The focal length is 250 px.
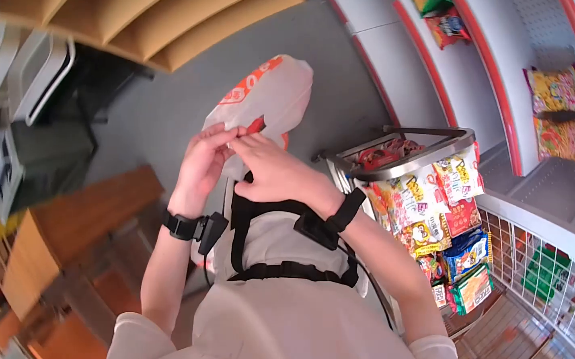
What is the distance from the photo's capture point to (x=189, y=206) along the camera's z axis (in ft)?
1.146

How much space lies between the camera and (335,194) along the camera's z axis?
1.082 feet

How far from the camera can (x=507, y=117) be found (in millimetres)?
462

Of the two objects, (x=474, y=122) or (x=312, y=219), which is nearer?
(x=312, y=219)

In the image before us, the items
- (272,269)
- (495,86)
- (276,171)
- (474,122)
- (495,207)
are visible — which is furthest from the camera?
(474,122)

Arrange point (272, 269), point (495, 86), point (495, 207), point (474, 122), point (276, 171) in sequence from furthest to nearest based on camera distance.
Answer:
1. point (474, 122)
2. point (495, 207)
3. point (495, 86)
4. point (272, 269)
5. point (276, 171)

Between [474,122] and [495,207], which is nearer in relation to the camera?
[495,207]

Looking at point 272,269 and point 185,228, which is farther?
point 272,269

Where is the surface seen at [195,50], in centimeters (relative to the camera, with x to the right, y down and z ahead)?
(-59.9, -83.9, 136.3)

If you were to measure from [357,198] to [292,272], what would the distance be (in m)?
0.156

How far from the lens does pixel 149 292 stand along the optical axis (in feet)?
1.030

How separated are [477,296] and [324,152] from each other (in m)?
0.954

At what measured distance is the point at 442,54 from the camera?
2.298 ft

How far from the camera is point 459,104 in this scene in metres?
0.750

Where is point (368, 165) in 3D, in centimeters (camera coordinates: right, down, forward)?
(31.9, -5.8, 93.9)

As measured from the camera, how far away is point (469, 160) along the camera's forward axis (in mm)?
522

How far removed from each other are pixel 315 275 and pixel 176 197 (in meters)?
0.249

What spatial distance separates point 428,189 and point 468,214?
0.225 m

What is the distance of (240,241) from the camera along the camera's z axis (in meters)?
0.432

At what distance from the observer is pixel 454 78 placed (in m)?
0.728

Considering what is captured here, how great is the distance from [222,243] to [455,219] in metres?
0.638

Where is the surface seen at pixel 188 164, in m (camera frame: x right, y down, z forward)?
(-0.143, -0.023, 0.338)

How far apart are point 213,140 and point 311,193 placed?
6.46 inches
